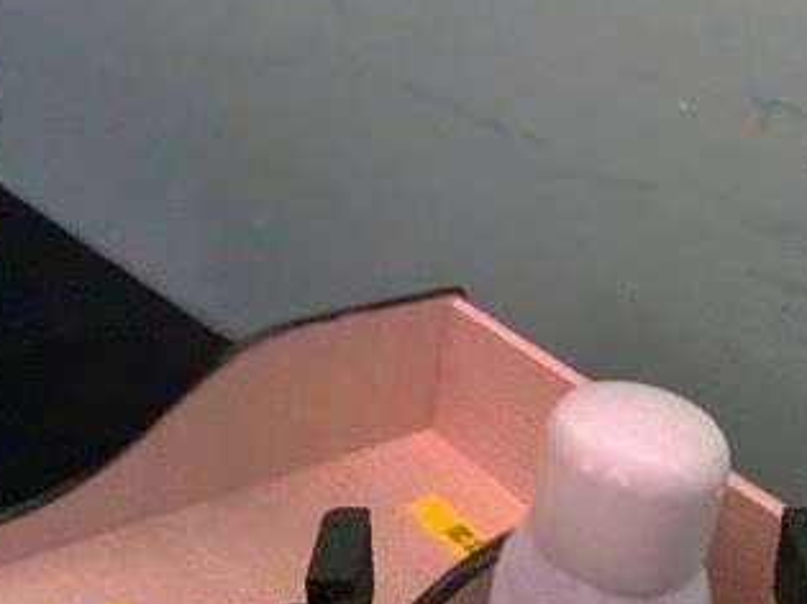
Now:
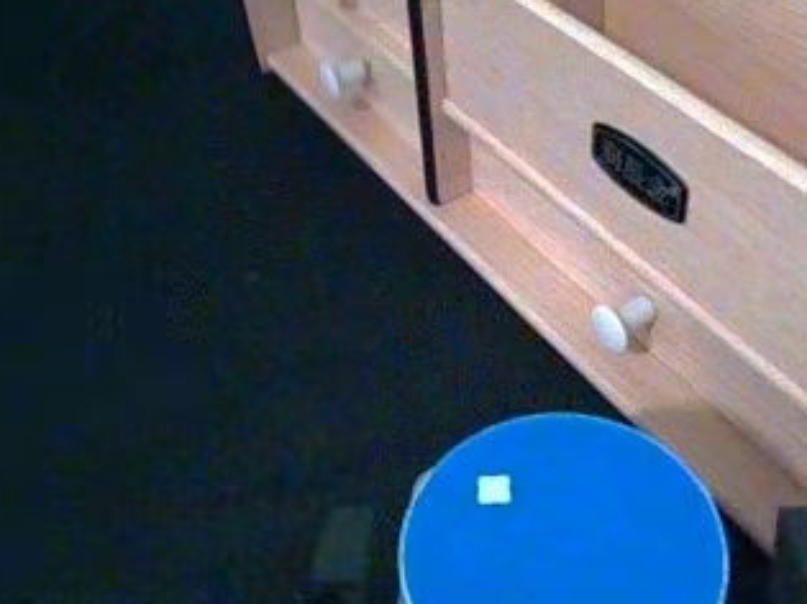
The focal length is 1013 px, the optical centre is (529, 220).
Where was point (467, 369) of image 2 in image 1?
out of view
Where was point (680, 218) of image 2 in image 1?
out of view
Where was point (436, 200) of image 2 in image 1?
out of view
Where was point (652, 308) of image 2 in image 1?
out of view
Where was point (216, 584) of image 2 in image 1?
out of view
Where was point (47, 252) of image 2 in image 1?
out of view
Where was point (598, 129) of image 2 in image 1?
out of view
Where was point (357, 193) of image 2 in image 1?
out of view
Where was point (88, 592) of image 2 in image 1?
out of view
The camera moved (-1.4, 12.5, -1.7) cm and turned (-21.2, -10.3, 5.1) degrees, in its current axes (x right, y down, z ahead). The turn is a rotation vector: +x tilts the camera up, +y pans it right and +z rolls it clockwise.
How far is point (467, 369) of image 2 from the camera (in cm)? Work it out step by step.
Match in image 1: out of view, so can't triangulate
Depth by eye ≈ 26.9 cm
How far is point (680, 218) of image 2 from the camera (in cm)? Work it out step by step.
Match in image 1: out of view, so can't triangulate
Depth by eye ≈ 21.0 cm
